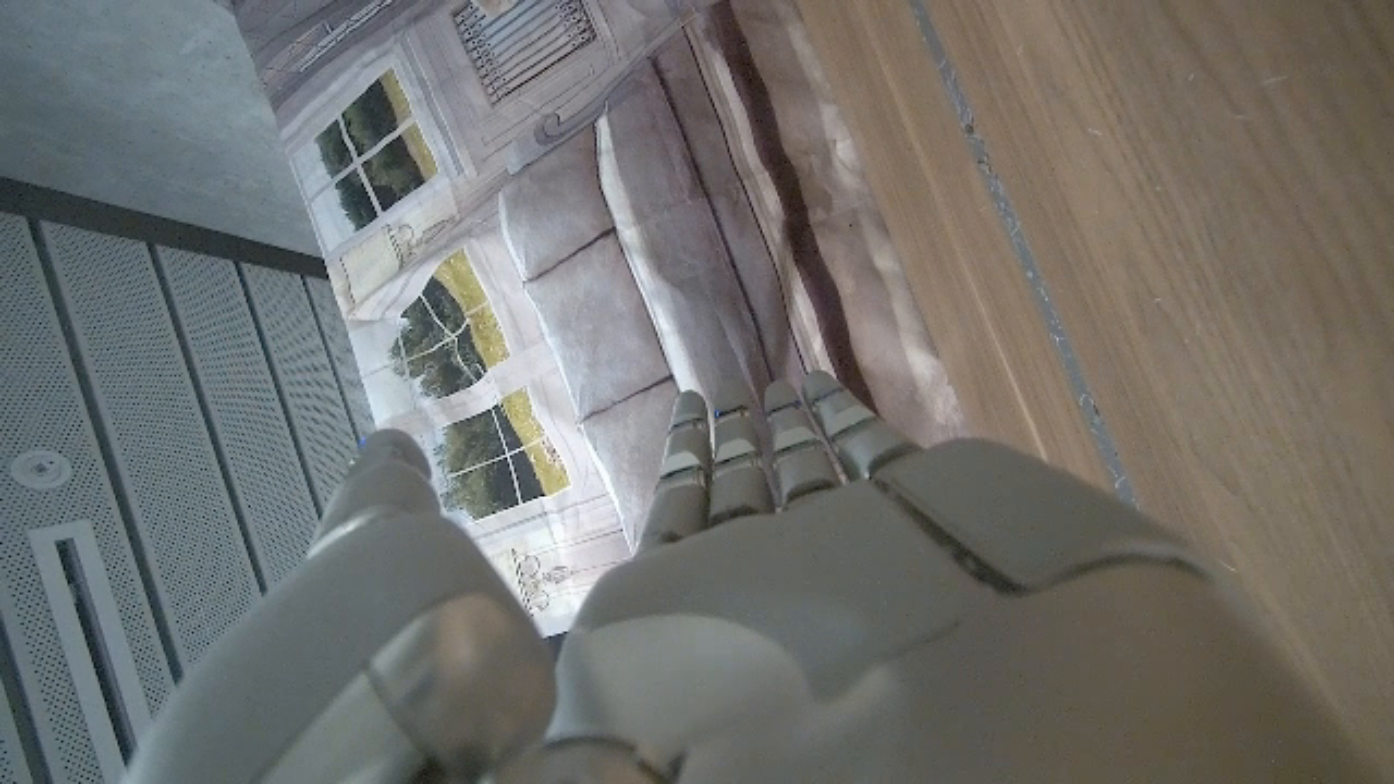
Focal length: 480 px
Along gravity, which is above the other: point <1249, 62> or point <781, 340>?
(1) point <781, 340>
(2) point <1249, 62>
1
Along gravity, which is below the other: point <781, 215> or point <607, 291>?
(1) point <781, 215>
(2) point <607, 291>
1
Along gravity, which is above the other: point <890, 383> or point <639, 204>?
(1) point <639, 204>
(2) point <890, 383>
1
